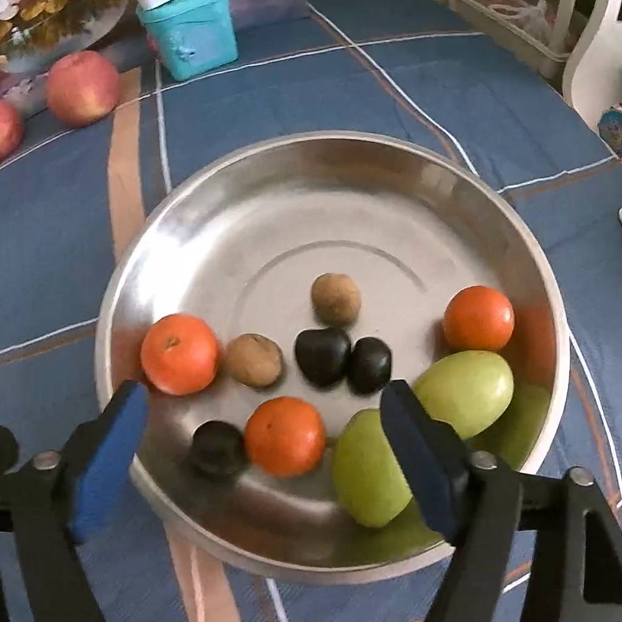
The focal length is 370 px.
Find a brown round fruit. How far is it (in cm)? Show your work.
Location: (255, 362)
Endpoints: (225, 349), (283, 371)
Size in pixels = sqrt((283 - 225)**2 + (371 - 349)**2) = 62 px
Real size ~ 3.0 cm
Distance = focal length * real size / size in pixels = 370 * 3.0 / 62 = 17.9 cm
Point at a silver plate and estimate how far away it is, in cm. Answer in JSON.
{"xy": [234, 249], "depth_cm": 23.0}
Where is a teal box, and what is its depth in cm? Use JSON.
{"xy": [190, 30], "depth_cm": 28.9}
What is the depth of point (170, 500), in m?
0.14
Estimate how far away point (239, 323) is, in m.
0.21
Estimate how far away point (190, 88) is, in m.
0.32
